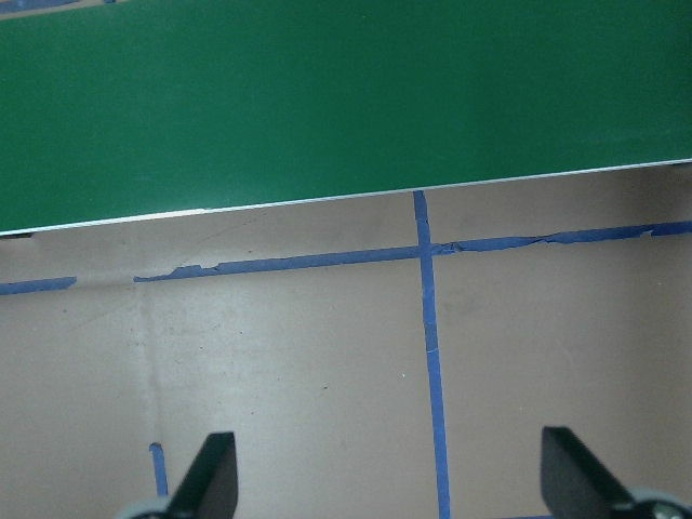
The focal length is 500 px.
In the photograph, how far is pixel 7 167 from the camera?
0.356 metres

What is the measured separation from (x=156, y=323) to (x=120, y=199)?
123 millimetres

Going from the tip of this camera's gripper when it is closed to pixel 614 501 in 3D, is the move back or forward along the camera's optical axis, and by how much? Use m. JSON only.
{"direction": "back", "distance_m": 0.051}

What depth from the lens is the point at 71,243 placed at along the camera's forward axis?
1.398ft

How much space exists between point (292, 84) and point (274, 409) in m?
0.264

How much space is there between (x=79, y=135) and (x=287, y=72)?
153mm

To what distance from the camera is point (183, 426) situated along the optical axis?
1.429 feet

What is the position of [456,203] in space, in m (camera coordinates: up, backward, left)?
(0.047, -0.408, -0.089)

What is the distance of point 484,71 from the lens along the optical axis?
334mm

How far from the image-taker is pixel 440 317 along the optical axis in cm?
41.7

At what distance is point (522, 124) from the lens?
0.334 metres

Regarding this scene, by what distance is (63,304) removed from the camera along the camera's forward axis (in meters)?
0.431

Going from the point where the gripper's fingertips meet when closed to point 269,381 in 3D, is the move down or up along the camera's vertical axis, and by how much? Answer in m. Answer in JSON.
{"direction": "down", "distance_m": 0.045}

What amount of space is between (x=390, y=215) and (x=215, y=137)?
0.492 ft

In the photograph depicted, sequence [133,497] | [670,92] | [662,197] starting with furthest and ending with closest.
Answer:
[133,497] > [662,197] > [670,92]

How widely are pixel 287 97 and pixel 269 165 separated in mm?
48

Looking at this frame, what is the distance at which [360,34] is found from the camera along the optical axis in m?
0.337

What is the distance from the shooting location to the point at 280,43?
0.340 meters

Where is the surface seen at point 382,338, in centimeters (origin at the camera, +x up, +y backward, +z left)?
(-6.5, -42.1, -2.9)

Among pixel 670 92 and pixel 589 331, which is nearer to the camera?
pixel 670 92

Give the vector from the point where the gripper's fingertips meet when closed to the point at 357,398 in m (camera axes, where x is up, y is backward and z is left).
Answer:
(-0.059, -0.266, 0.004)

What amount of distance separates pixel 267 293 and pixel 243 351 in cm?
5.5

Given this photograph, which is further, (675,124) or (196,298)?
(196,298)

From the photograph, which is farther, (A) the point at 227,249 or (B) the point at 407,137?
(A) the point at 227,249

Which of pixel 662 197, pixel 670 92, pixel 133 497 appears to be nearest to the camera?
pixel 670 92

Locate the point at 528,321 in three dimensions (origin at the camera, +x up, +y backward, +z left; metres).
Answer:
(-0.050, -0.414, -0.149)

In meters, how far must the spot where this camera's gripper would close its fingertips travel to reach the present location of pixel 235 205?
0.229
